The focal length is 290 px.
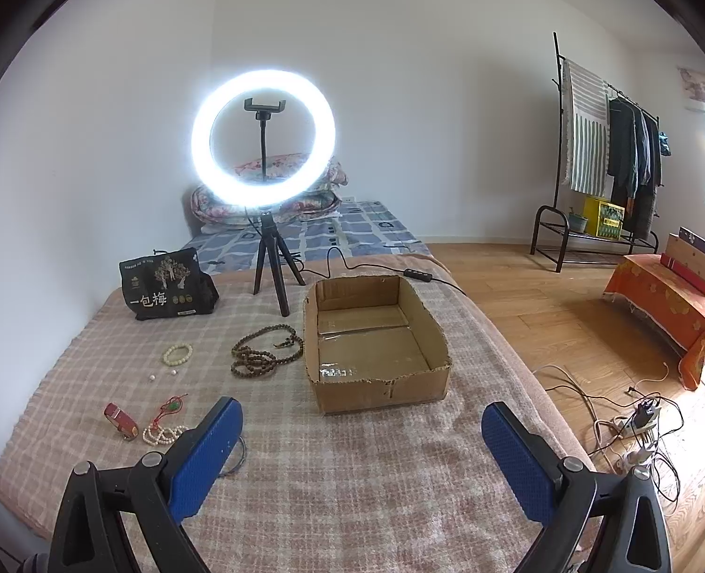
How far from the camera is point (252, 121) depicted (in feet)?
4.86

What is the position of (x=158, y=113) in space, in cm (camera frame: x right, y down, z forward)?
(-82.0, -76.4, 86.0)

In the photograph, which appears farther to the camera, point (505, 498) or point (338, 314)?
point (338, 314)

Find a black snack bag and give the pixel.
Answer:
(167, 286)

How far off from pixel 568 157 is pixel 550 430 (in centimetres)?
185.9

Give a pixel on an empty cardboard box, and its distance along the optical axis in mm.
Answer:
(376, 346), 436 mm

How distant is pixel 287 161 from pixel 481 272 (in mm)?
1164

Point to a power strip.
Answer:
(629, 428)

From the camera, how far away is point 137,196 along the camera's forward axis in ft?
2.66

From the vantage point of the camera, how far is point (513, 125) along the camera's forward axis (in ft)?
5.19

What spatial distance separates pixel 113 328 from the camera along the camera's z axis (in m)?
0.52

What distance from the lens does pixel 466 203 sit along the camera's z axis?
6.084 feet

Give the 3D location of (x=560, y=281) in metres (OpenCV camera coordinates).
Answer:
(1.220, -0.060, 1.386)

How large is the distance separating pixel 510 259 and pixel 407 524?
1.84 m

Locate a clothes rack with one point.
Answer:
[559, 145]

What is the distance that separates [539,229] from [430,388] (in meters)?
2.09

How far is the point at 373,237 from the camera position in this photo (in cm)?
104.5

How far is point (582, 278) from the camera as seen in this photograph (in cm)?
143.5

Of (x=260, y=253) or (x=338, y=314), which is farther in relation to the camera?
(x=260, y=253)

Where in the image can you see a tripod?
(263,144)

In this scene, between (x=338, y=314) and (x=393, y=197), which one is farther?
(x=393, y=197)

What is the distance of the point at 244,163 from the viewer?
1234 millimetres
